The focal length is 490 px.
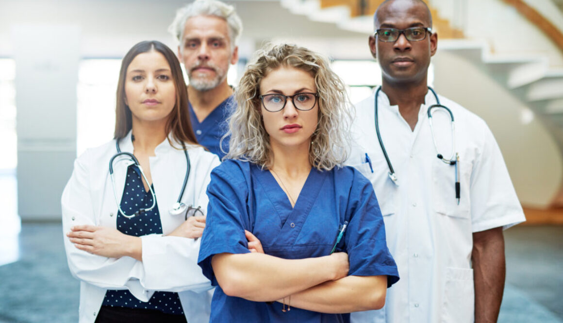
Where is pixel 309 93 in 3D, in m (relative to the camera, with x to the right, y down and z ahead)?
(0.07, -0.18, 1.31)

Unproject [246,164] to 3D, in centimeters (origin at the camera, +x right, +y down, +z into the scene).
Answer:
(-10, 1, 133)

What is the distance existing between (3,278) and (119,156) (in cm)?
332

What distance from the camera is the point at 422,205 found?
151 centimetres

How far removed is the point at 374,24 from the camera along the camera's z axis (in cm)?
165

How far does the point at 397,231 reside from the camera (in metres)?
1.49

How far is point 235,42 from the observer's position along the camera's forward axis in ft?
7.29

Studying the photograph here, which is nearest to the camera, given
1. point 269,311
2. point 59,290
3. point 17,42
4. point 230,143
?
point 269,311

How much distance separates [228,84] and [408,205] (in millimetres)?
1037

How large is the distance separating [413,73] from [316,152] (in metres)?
0.45

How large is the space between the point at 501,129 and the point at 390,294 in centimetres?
599

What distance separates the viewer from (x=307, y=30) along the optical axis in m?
6.98

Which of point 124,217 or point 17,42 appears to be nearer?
point 124,217

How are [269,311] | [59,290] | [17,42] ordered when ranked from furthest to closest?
[17,42]
[59,290]
[269,311]

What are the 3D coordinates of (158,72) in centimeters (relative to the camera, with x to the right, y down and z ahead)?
(-39, -29, 158)

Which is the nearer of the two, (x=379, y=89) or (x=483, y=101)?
(x=379, y=89)

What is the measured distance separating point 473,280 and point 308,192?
2.19ft

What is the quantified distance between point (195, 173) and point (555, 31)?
16.5 feet

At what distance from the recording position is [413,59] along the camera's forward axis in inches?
60.8

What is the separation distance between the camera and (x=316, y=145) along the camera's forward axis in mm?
1396

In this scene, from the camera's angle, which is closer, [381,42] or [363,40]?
[381,42]

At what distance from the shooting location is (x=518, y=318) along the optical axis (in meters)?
3.35

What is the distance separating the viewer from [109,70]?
8.85 metres
